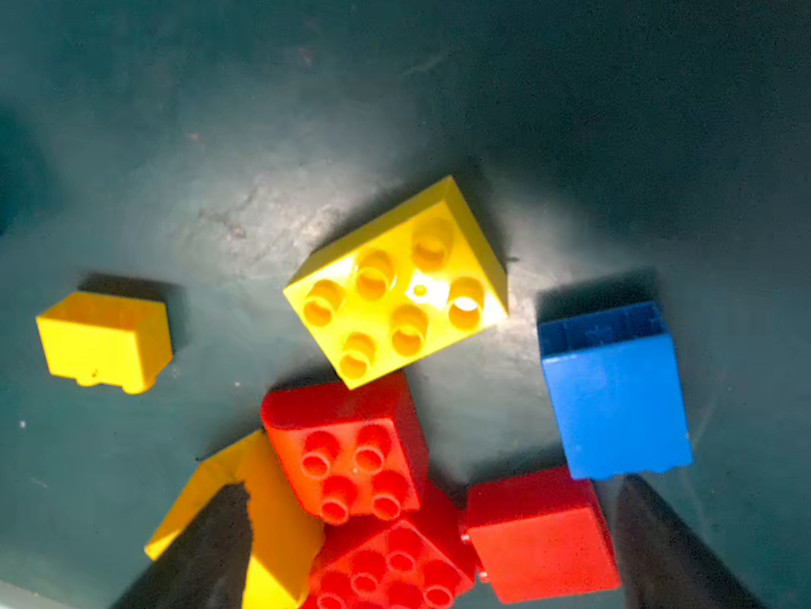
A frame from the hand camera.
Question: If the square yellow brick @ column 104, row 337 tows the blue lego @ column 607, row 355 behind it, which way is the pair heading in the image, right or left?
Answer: Left

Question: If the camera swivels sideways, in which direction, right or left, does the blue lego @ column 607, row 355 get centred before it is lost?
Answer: Right

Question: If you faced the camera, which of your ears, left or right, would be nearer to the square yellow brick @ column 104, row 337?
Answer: Right

